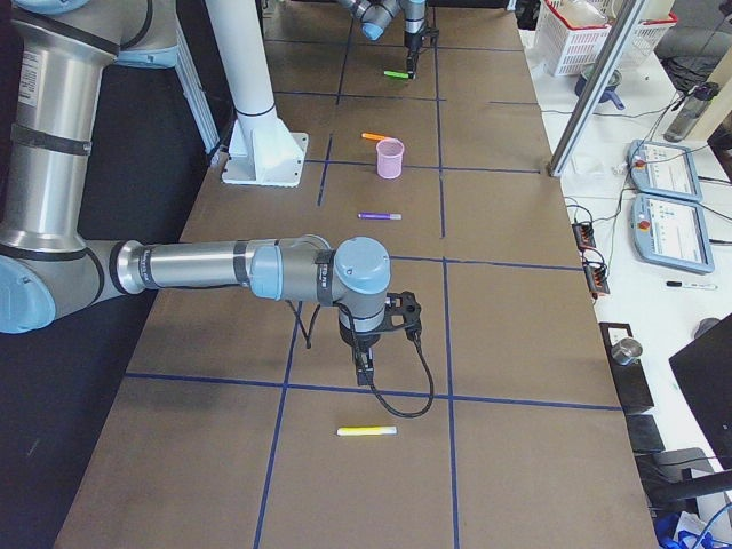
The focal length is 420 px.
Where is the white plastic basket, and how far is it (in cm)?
(570, 32), 180.1 cm
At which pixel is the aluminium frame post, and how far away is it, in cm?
(556, 167), 141.3 cm
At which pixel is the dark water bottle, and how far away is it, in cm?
(689, 109), 164.5 cm
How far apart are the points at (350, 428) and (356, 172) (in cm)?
85.0
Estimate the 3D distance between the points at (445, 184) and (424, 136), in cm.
25.8
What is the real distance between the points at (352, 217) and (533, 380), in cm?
69.4
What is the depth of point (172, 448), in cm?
94.0
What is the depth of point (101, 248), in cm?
70.9
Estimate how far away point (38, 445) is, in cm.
90.2
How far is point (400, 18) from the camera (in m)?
1.595
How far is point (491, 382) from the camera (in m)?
1.028
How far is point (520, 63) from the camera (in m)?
1.859
